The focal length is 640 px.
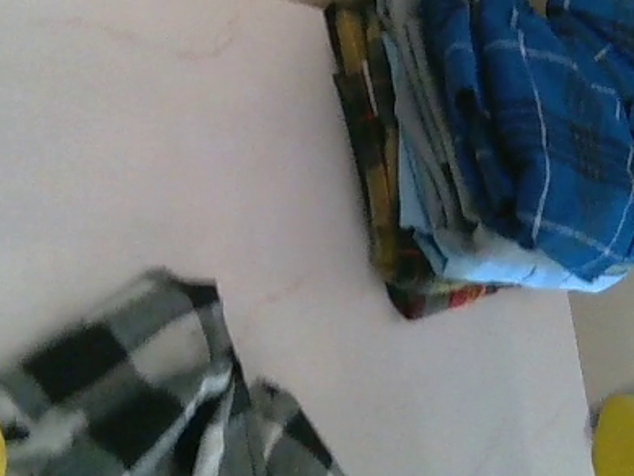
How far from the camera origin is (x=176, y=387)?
31.2cm

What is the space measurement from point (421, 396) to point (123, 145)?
0.312 metres

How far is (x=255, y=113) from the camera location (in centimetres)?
44.6

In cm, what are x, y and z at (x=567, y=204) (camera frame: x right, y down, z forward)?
(16.0, -2.2, 41.6)

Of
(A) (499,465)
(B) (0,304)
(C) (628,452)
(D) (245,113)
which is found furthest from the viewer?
(A) (499,465)

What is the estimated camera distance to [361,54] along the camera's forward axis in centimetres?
50.1

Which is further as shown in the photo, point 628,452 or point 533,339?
point 533,339

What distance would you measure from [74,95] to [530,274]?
0.382 metres

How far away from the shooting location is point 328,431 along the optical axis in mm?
451

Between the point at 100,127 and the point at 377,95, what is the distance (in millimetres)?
222

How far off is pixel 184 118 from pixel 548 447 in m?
0.497

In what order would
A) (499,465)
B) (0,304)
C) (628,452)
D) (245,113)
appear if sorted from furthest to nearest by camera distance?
(499,465) → (245,113) → (0,304) → (628,452)

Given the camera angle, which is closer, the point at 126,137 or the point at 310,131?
the point at 126,137

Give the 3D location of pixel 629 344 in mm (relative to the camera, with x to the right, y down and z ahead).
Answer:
(355, 120, 754)

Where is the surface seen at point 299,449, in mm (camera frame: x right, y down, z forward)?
(-10, 115, 360)

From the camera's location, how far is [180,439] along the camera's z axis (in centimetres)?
31.8

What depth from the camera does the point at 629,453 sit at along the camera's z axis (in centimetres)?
9.0

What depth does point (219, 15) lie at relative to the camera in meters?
0.434

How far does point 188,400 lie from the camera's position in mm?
307

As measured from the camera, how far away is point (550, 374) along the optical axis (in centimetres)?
68.7

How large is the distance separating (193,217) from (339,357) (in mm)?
154

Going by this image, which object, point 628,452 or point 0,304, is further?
point 0,304

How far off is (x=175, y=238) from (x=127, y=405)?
11.6 cm
